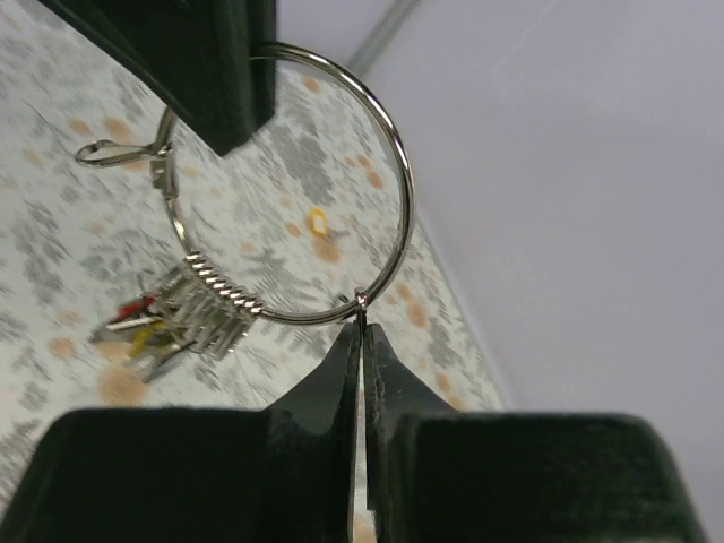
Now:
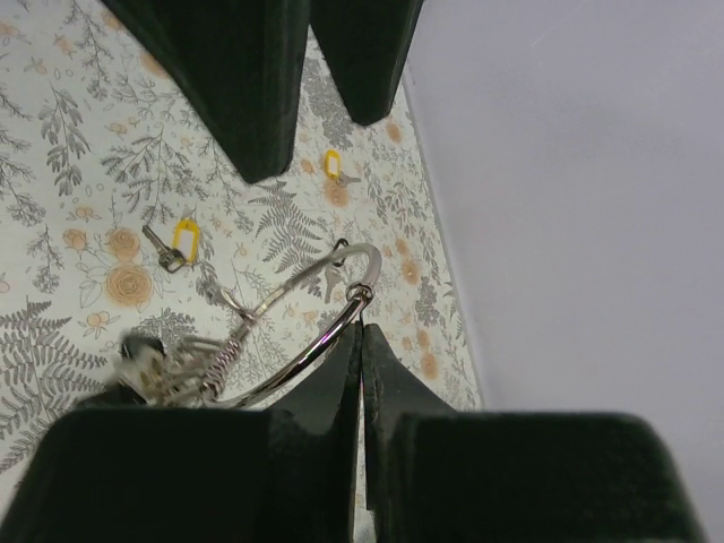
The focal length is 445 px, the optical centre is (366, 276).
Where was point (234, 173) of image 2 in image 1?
[219, 250]
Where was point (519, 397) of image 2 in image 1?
hidden
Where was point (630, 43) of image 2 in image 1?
[587, 52]
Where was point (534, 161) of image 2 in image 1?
[519, 181]
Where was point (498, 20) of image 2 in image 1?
[455, 56]
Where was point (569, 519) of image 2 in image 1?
on the gripper
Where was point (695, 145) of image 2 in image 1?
[676, 135]
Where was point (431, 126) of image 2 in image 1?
[411, 167]
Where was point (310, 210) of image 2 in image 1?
[302, 273]
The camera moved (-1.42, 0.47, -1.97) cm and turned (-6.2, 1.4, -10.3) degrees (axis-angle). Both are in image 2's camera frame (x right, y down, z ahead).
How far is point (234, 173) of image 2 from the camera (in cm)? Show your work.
Match in image 1: (219, 250)
Lens distortion: small
With the camera's turn undone = (219, 250) rotated by (6.2, -1.4, 10.3) degrees = (216, 173)
Parallax in x = 216 - 234 = -18 px
Pixels from centre = 216 - 366 = -150 px
Depth = (focal length * move right - pixels from centre * move ahead) / parallax = (445 * (-1.42) - (-150) * (-1.97)) / (-18) = (-631.9 - 295.5) / (-18) = -927.4 / (-18) = 51.5 cm
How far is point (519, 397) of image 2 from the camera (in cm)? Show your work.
Match in image 1: hidden, so can't triangulate
Depth by eye ≈ 72.3 cm
